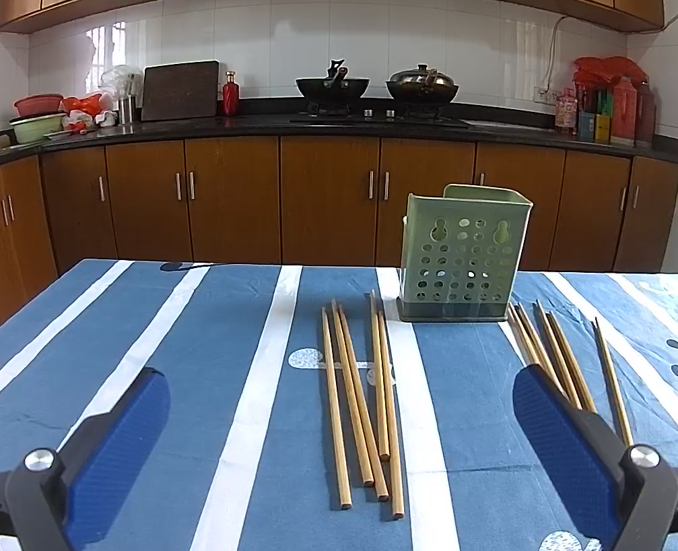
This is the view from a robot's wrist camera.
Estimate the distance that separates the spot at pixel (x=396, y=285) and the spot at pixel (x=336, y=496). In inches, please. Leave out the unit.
13.2

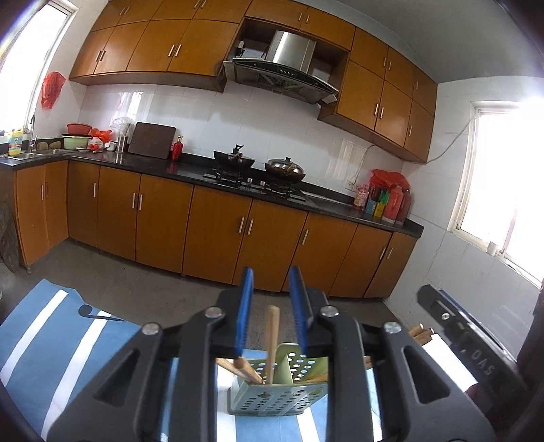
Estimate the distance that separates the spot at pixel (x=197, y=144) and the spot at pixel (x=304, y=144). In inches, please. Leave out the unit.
37.9

